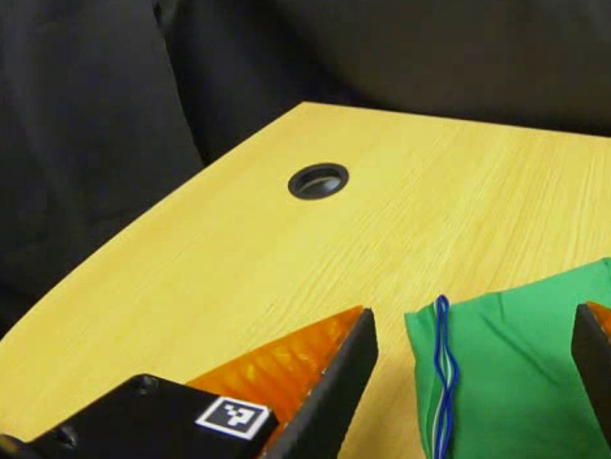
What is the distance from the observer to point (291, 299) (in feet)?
0.80

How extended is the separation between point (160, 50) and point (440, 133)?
0.44 meters

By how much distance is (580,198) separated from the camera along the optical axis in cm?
24.7

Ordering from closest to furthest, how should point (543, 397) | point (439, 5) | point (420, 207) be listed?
point (543, 397)
point (420, 207)
point (439, 5)

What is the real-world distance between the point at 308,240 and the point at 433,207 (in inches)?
3.53

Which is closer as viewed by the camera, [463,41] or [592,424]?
[592,424]

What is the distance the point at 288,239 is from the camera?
287 millimetres

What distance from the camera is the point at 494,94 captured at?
348 millimetres

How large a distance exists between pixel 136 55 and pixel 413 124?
0.43 metres

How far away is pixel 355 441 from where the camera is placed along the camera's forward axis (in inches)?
6.85

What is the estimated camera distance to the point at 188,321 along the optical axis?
0.824 feet

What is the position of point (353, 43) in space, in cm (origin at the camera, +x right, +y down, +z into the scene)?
(4.1, -22.5, 41.0)

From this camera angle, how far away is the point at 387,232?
10.56 inches

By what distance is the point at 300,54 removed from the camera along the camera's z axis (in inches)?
18.88

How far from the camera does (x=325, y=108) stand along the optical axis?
17.61 inches

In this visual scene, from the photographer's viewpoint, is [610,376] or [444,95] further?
[444,95]

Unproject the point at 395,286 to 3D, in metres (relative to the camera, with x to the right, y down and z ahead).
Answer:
(0.049, 0.037, 0.234)

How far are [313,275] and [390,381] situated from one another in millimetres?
87

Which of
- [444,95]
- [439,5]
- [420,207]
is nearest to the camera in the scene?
[420,207]

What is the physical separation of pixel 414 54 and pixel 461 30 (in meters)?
0.06

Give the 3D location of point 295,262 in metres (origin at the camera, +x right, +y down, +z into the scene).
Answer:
(-0.007, 0.024, 0.267)

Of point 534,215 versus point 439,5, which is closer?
point 534,215

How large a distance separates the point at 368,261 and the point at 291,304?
0.06 metres
